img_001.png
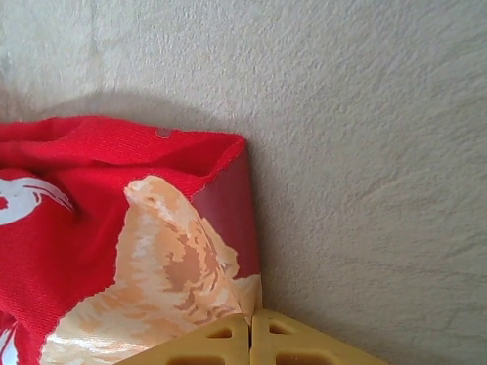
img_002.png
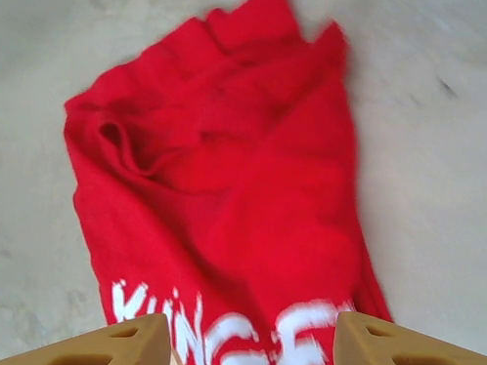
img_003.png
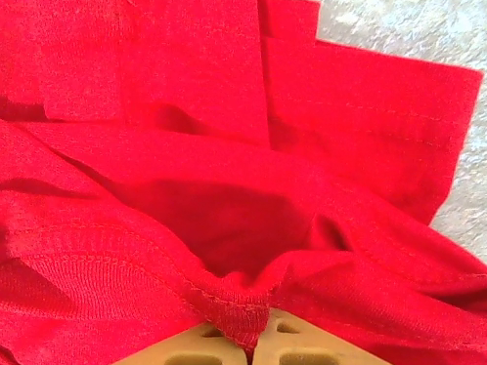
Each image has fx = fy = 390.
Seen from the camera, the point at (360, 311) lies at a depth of 9.5 cm.
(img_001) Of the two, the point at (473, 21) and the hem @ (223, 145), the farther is the hem @ (223, 145).
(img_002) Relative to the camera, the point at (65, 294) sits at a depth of 38.9 cm.
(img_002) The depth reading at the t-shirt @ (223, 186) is 27.0 cm.
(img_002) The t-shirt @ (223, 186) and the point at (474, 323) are 17.1 cm apart.
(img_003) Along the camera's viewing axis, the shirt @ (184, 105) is 10.4 cm out.
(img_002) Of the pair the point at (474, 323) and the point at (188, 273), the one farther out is the point at (188, 273).
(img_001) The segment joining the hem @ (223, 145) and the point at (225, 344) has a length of 4.1 cm.
